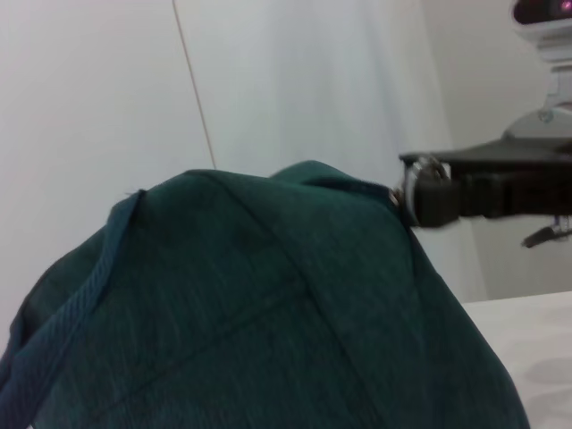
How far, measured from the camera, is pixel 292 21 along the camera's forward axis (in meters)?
0.866

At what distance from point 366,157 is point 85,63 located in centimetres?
60.5

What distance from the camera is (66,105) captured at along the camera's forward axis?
0.491m

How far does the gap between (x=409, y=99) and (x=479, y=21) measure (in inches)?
14.75

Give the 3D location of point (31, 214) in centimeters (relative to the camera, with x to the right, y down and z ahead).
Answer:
(-20.1, -0.2, 44.4)

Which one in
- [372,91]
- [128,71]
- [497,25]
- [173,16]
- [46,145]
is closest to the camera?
[46,145]

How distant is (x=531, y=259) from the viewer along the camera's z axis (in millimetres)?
1481

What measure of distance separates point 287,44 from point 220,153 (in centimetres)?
27.3

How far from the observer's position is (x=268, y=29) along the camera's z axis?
2.624ft

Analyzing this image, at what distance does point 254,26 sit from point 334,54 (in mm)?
240

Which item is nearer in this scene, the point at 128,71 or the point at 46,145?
the point at 46,145

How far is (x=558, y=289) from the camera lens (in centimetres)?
145.8

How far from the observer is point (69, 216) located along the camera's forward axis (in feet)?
1.547

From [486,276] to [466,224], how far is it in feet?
0.542

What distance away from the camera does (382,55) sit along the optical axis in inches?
46.31

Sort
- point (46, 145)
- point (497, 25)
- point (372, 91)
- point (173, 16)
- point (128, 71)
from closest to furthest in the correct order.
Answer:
point (46, 145)
point (128, 71)
point (173, 16)
point (372, 91)
point (497, 25)

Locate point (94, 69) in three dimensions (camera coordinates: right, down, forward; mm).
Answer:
(-178, -142, 525)

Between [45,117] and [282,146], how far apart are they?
0.369m

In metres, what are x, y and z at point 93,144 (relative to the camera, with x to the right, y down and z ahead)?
(-0.173, -0.067, 0.506)

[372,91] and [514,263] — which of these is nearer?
[372,91]

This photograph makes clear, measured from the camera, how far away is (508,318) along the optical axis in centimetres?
61.2

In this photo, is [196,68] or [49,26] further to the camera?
[196,68]

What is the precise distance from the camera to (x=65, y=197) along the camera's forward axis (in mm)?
472
